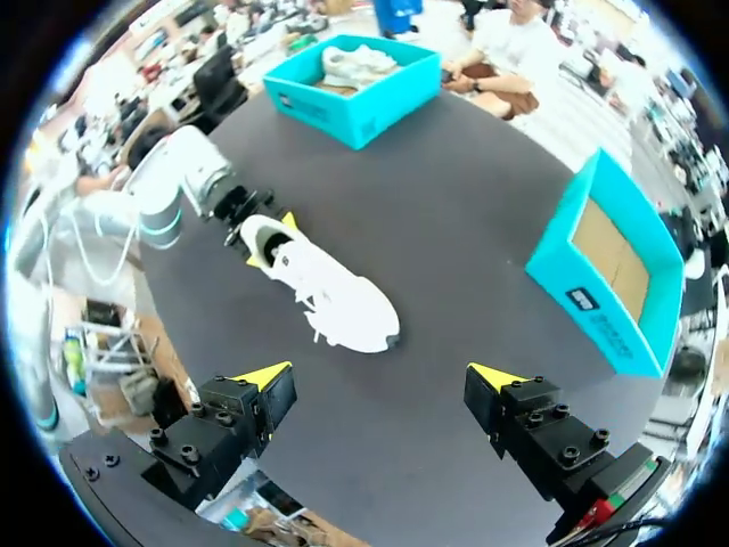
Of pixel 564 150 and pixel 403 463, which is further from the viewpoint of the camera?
pixel 564 150

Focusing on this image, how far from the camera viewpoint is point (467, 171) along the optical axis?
1.395 ft

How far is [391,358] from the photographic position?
1.206 ft

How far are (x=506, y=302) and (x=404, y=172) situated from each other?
30.7 cm

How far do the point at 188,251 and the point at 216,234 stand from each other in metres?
0.111

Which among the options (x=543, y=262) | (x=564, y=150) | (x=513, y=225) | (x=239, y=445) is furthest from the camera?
(x=564, y=150)

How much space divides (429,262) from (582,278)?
0.826 ft

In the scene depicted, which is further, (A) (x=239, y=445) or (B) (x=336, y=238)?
(B) (x=336, y=238)

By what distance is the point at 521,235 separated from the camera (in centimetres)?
38.6

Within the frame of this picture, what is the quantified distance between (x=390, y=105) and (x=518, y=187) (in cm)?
31.8

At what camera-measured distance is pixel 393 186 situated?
433 millimetres

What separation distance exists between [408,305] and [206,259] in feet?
1.515

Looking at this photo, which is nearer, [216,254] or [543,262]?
[543,262]

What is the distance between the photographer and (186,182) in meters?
0.321

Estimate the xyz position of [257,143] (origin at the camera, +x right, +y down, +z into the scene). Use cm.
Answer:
(-33.3, -37.3, 51.2)

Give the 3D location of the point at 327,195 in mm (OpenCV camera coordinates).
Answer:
(-104, -167, 444)

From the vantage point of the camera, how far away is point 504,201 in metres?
0.404

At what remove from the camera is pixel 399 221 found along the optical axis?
416mm

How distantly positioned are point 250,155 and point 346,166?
29.6cm

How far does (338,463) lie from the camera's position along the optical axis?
1.093 ft

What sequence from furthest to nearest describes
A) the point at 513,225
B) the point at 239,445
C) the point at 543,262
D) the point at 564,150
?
the point at 564,150 → the point at 513,225 → the point at 543,262 → the point at 239,445

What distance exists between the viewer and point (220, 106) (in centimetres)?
99.5

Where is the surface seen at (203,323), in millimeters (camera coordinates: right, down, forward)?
(-390, 94, 417)
